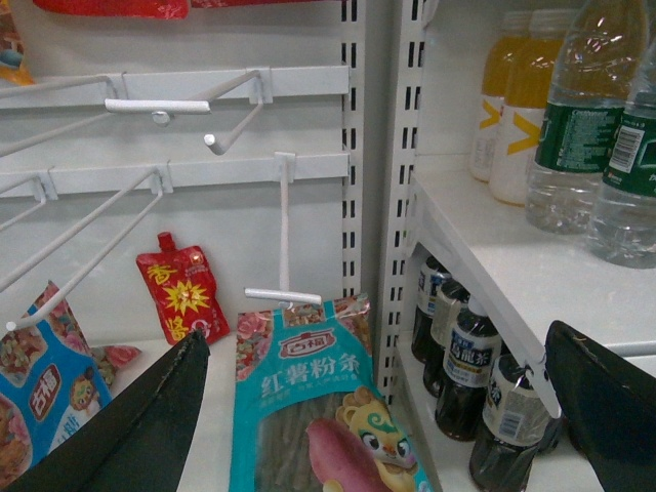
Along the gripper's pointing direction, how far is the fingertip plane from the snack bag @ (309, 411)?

225 mm

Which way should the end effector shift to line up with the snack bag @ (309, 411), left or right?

left

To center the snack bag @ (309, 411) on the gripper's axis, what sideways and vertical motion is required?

37 mm left; 302 mm down

